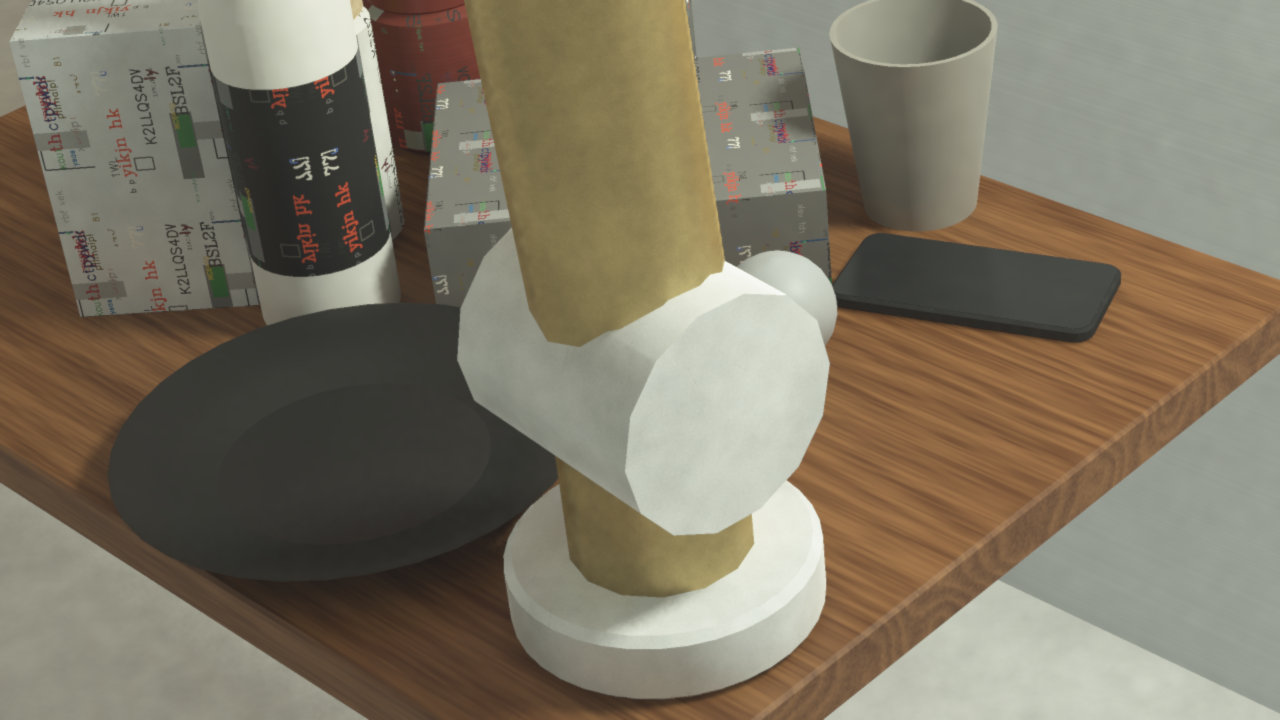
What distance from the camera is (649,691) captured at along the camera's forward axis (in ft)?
3.50

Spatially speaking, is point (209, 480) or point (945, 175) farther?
point (945, 175)

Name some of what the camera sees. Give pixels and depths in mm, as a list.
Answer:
- box (134, 155): 1330 mm
- plate (323, 450): 1248 mm

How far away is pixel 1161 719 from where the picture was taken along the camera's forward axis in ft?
6.35

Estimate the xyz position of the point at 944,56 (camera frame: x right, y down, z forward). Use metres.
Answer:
(0.168, -0.167, 1.389)

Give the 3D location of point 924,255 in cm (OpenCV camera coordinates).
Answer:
(15.1, -5.6, 134.0)

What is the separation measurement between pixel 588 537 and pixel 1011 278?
0.34 meters

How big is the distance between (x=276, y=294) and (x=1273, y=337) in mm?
518

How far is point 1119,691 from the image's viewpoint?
6.456 feet

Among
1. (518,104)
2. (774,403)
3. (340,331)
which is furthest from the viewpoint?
(340,331)

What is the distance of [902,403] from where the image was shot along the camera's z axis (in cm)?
124.1

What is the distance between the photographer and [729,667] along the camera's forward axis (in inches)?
41.92

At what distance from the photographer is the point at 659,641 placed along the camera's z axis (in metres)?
1.05

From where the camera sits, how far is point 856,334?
51.06 inches

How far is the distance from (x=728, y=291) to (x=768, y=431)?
71mm

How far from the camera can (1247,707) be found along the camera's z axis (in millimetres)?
1938

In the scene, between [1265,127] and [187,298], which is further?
[1265,127]

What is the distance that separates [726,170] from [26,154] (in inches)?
19.02
